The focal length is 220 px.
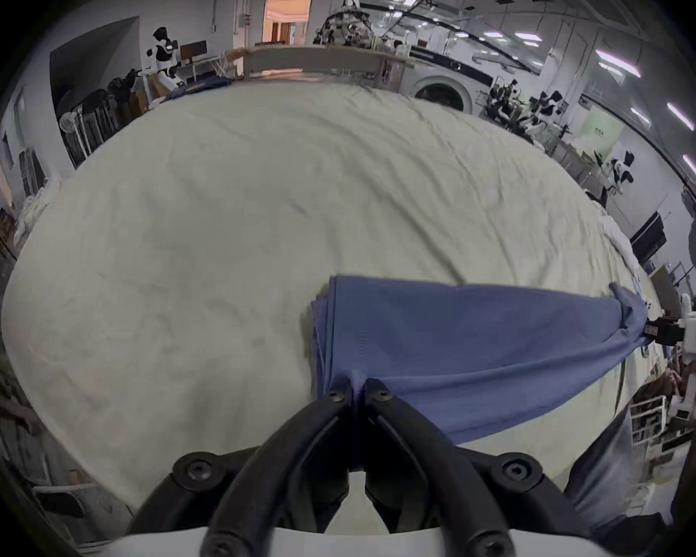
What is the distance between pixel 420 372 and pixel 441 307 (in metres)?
0.055

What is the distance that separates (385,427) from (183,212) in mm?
241

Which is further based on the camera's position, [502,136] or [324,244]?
[502,136]

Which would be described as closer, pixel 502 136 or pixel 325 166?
pixel 325 166

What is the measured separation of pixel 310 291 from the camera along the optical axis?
15.9 centimetres

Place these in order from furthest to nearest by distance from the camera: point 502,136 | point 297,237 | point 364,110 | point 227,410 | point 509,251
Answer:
point 502,136
point 364,110
point 509,251
point 297,237
point 227,410

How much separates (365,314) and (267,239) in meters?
0.101

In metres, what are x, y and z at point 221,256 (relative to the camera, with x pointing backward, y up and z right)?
(-0.160, 0.019, -0.103)

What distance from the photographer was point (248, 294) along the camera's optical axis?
0.149 metres

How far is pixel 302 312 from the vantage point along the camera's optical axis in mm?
151

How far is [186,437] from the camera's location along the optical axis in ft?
0.302

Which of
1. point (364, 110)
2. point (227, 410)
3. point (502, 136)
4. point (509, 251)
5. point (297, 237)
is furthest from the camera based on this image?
point (502, 136)

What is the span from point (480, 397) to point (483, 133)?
0.733 m

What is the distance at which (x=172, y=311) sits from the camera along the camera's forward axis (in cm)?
13.0

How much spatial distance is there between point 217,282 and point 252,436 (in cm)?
11.1

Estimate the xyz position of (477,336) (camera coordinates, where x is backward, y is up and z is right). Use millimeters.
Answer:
(-159, -48, 108)

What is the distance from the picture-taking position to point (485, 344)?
0.517ft

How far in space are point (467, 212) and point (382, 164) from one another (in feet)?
0.415

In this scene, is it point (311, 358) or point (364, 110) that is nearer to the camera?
point (311, 358)

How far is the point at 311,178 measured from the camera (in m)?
0.225

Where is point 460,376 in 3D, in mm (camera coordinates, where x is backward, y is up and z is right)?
(-144, -75, 86)

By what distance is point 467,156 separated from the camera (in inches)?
13.63

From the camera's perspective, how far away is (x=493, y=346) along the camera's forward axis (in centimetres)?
15.8
